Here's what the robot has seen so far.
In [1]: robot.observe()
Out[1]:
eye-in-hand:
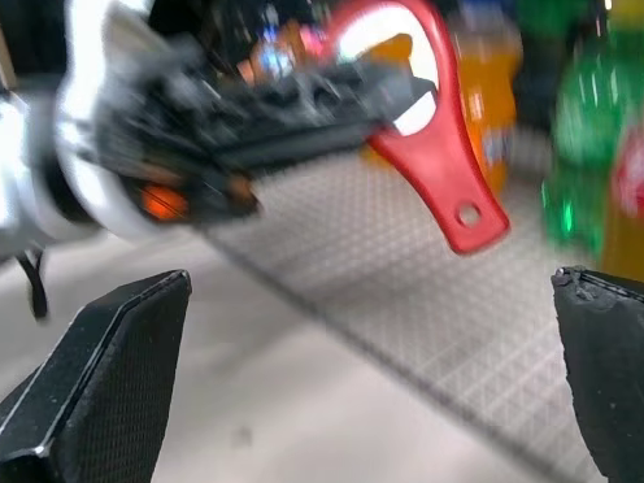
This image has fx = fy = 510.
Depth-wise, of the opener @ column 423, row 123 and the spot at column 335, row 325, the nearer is the opener @ column 423, row 123.
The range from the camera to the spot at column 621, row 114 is 280 millimeters.
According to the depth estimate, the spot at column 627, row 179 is 228 millimeters from the camera.
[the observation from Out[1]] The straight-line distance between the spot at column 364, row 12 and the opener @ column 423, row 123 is 41 millimeters.
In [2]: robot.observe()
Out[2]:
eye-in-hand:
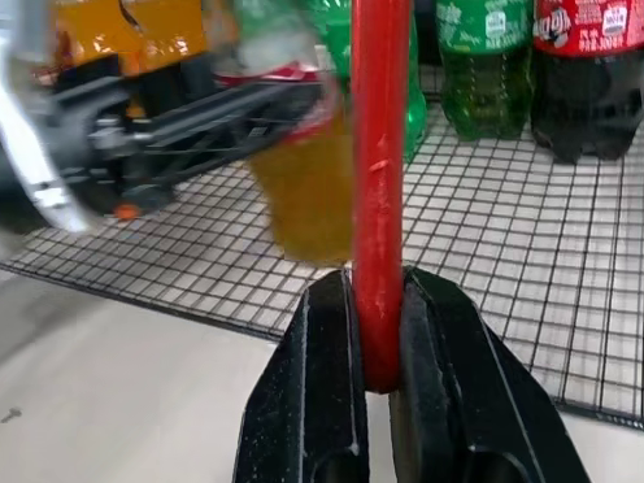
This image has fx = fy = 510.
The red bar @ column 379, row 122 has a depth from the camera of 74 millimeters.
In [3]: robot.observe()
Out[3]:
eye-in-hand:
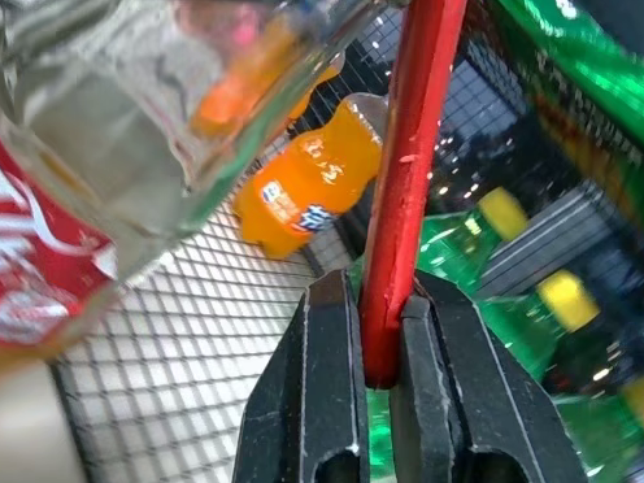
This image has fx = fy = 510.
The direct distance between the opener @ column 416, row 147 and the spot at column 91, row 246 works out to 62 millimeters.
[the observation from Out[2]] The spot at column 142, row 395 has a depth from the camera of 223 millimeters.
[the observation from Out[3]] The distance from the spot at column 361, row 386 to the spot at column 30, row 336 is 72 millimeters.
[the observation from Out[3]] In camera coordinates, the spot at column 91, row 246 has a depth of 95 millimeters.
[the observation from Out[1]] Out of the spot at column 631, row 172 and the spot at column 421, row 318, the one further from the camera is the spot at column 421, row 318.
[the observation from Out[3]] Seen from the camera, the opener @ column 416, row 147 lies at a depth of 75 millimeters.
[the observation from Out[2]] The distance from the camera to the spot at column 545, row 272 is 239 millimeters.
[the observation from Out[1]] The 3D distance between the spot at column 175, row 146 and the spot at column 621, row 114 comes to 247 millimeters.
